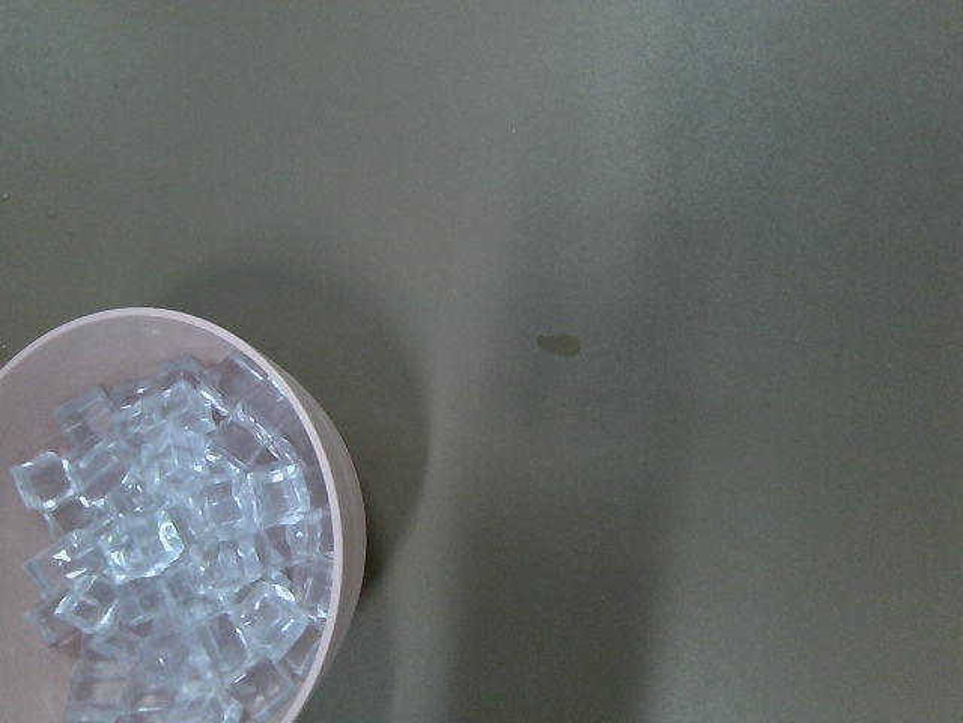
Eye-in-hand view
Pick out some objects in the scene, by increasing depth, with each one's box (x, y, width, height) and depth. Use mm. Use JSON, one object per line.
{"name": "clear plastic cube", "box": [101, 511, 83, 72], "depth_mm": 305}
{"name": "clear plastic cube", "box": [283, 622, 41, 57], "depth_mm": 305}
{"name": "clear plastic cube", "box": [229, 660, 66, 63], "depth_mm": 306}
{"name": "clear plastic cube", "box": [235, 581, 73, 80], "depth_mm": 306}
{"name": "clear plastic cube", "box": [194, 612, 62, 66], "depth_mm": 307}
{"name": "clear plastic cube", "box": [286, 556, 48, 65], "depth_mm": 307}
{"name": "clear plastic cube", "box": [197, 536, 66, 60], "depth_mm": 308}
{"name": "clear plastic cube", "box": [247, 464, 63, 62], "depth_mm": 310}
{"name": "clear plastic cube", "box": [65, 660, 64, 63], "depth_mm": 318}
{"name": "clear plastic cube", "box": [208, 414, 61, 53], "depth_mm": 320}
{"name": "clear plastic cube", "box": [54, 575, 63, 59], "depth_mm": 320}
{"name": "clear plastic cube", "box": [208, 351, 58, 56], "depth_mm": 321}
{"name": "pink bowl", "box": [0, 309, 366, 414], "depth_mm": 323}
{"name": "clear plastic cube", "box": [24, 530, 80, 68], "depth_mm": 325}
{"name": "clear plastic cube", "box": [24, 593, 53, 53], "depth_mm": 328}
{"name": "clear plastic cube", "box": [68, 440, 63, 60], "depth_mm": 331}
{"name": "clear plastic cube", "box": [42, 496, 63, 43], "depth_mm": 338}
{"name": "clear plastic cube", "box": [12, 452, 60, 59], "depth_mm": 338}
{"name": "clear plastic cube", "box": [54, 386, 59, 58], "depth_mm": 339}

